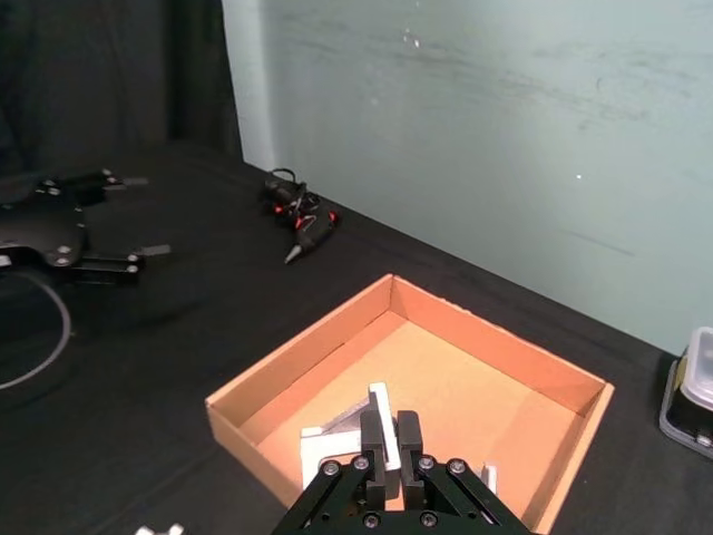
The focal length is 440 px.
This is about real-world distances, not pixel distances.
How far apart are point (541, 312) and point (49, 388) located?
43.5 centimetres

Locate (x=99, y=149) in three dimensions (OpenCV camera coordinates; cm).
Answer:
(-45.0, -20.8, 76.4)

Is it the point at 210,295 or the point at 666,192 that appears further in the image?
the point at 666,192

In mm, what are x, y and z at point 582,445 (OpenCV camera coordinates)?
(139, 109, 267)

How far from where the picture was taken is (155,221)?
552 millimetres

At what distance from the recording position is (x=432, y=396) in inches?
13.41

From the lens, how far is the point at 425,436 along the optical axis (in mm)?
310

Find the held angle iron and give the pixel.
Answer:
(354, 431)

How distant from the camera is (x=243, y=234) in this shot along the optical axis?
0.536 m

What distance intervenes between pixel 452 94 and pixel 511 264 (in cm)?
31.6

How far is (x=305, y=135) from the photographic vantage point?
3.398ft

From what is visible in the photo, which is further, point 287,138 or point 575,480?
point 287,138

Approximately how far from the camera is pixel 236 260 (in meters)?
0.489

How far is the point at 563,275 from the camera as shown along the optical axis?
2.400 feet

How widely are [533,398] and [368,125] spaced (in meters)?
0.685

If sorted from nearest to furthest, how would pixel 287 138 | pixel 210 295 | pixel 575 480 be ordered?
1. pixel 575 480
2. pixel 210 295
3. pixel 287 138

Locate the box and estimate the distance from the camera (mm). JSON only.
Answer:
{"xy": [292, 367], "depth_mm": 337}

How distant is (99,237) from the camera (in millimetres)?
515

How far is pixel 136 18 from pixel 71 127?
217 mm
